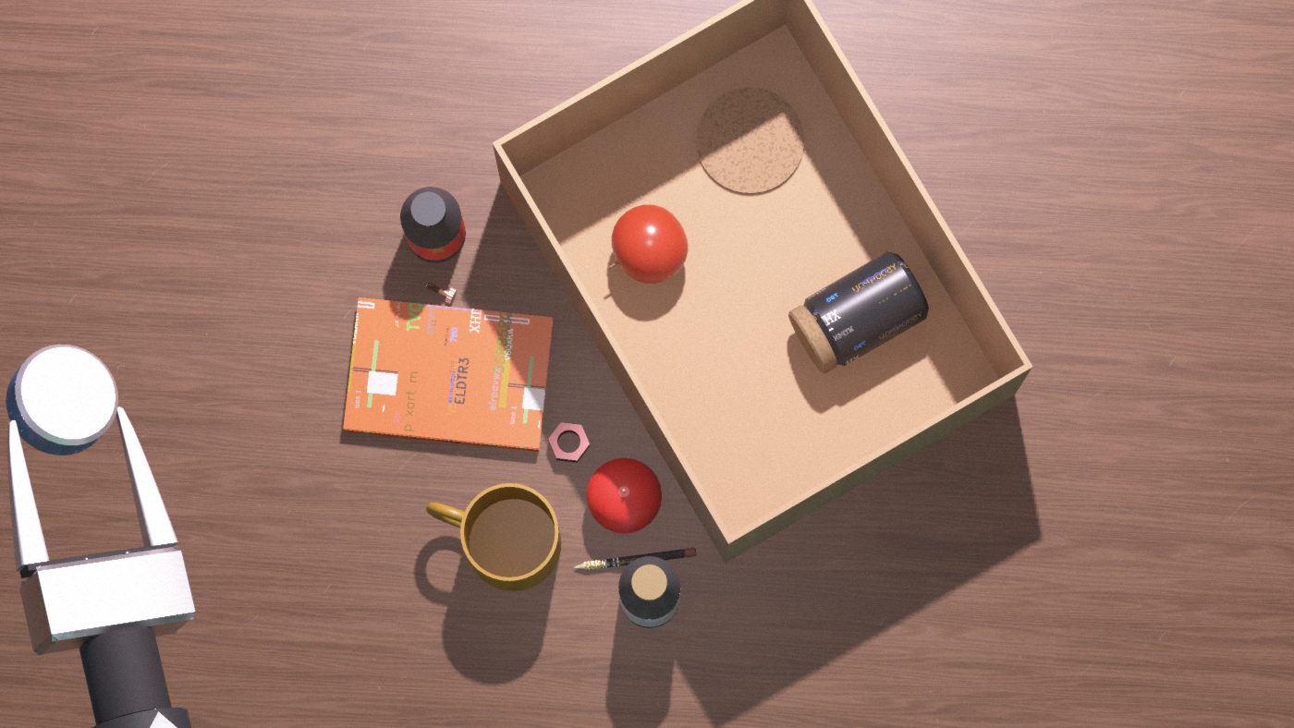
1. how far apart the bottle at 649,591 and the spot at 755,435
It's about 0.23 m.
2. How far is the can at 62,399 from me, looking through this camera?
It's 3.09 m away.
3. Next, the distance between the jar at 859,312 and the spot at 933,242.
Somewhere around 0.09 m.
4. What is the distance between the camera and the bottle at 649,591?
3.29 m or so.
5. If I drew a straight line from the can at 62,399 to the spot at 848,146, how long would it be?
About 0.80 m, straight-line.
6. Find the depth of the spot at 583,403.
It's roughly 3.47 m from the lens.
7. I want to know how far the jar at 859,312 is from the camera.
About 3.41 m.
